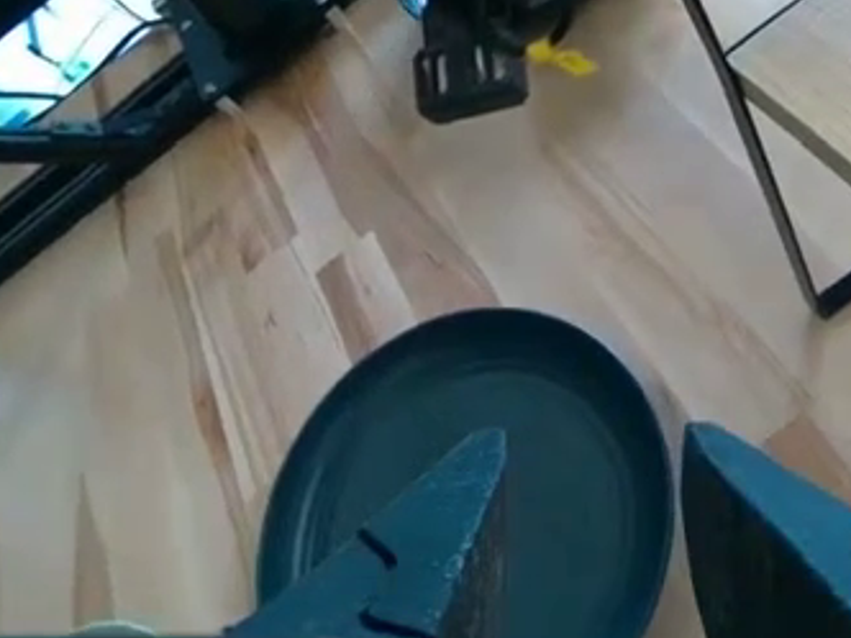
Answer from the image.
**Question:** how far r the fingers from the black plate at (495,367)
(a) 16.1 centimetres
(b) 29.2 centimetres
**Answer:** (b)

